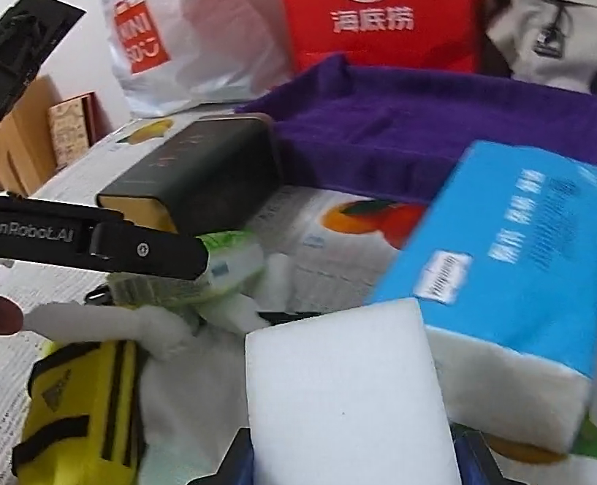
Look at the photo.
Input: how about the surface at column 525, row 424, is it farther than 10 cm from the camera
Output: yes
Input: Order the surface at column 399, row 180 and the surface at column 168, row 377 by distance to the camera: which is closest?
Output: Measured from the camera, the closer of the surface at column 399, row 180 and the surface at column 168, row 377 is the surface at column 168, row 377.
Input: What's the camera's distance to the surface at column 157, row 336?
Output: The distance from the camera to the surface at column 157, row 336 is 20.4 cm.
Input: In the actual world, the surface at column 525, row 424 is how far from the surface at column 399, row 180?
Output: Straight-line distance, the surface at column 525, row 424 to the surface at column 399, row 180: 19.6 cm.
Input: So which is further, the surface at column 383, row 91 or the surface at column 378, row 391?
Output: Comparing the surface at column 383, row 91 with the surface at column 378, row 391, the object at greater depth is the surface at column 383, row 91.
